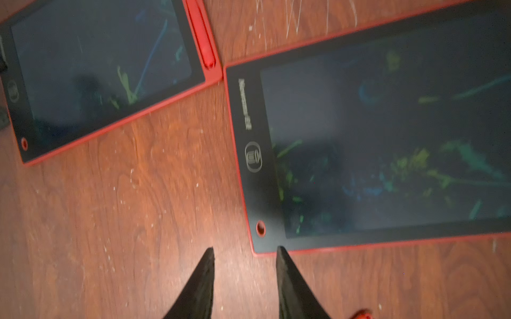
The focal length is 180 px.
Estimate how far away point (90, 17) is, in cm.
16.1
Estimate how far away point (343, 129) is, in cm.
12.8
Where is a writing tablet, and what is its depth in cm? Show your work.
Pixel: (371, 115)
Edge pixels: (364, 29), (386, 242)
Apparent size = √((386 - 364)² + (242 - 29)²) = 214 px
Actual size ≈ 14.0 cm
Distance from the camera = focal length · actual size / apparent size = 180 · 14.0 / 214 = 11.8 cm
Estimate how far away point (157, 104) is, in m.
0.15
